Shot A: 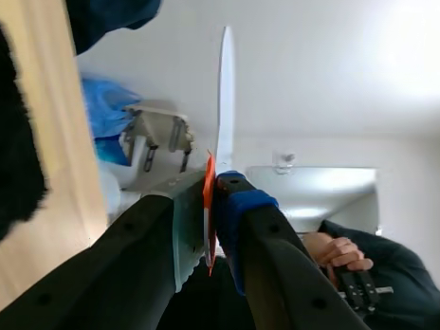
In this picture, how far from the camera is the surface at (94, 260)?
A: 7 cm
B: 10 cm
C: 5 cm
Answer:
A: 7 cm
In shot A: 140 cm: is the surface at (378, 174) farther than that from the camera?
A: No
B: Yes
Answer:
B: Yes
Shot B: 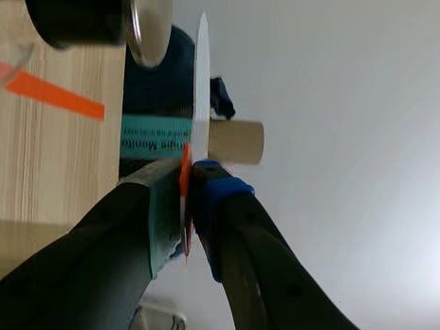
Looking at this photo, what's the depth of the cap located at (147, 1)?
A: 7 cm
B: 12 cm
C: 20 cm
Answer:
B: 12 cm
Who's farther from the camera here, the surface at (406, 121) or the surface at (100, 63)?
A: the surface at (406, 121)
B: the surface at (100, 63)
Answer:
A: the surface at (406, 121)
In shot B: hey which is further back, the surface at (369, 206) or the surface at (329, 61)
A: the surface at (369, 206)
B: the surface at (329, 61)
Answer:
A: the surface at (369, 206)
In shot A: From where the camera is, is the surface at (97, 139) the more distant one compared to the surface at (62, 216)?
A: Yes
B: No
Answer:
A: Yes
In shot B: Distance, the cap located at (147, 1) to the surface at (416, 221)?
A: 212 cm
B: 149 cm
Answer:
B: 149 cm
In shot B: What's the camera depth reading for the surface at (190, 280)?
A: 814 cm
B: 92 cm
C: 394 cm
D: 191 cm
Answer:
D: 191 cm
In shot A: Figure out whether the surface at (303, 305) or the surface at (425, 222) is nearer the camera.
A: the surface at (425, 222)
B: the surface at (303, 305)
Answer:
B: the surface at (303, 305)
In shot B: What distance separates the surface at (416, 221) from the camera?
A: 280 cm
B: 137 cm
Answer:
B: 137 cm
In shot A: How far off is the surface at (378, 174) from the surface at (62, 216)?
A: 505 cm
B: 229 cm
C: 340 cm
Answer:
B: 229 cm
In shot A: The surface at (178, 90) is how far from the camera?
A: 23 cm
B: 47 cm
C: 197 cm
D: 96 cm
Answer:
C: 197 cm
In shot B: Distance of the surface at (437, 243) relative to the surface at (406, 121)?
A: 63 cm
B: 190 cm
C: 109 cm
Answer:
A: 63 cm
